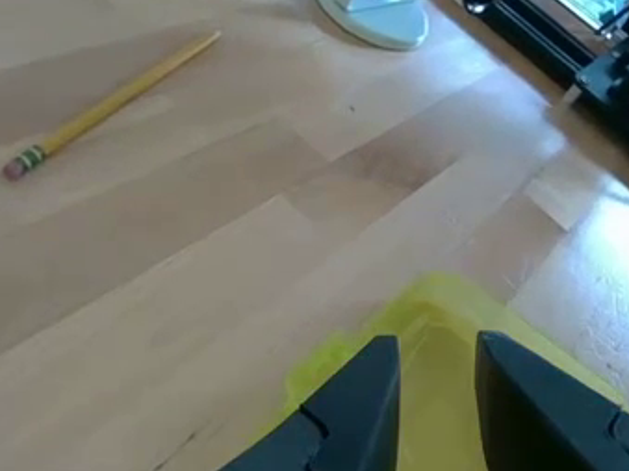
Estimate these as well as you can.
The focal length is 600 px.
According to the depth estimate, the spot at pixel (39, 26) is 14.4 inches from the camera.
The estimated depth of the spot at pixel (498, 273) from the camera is 15.1 inches.
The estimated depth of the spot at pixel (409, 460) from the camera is 10.9 inches.
